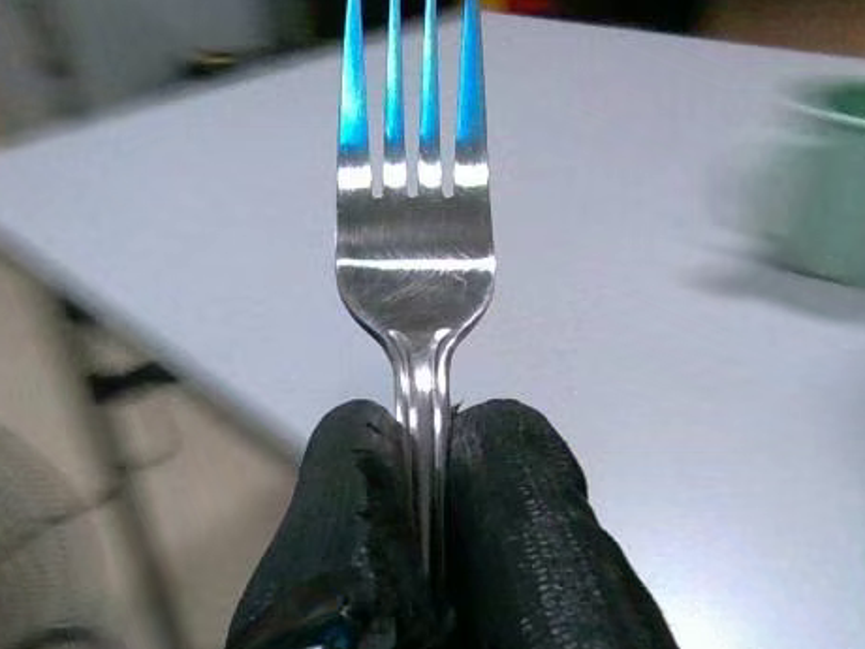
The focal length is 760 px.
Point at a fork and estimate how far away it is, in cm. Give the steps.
Position in the image: (414, 243)
Edge pixels: (337, 281), (493, 281)
Span in the image = 493 − 337 = 156 px
Real span ≈ 2.4 cm
Distance from the camera = focal length × real span ÷ span in the image = 760 × 2.4 ÷ 156 = 11.7 cm
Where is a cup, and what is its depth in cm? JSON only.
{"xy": [858, 196], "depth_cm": 34.6}
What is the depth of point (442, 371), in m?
0.108
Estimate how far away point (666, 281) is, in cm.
39.8
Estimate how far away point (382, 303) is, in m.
0.114
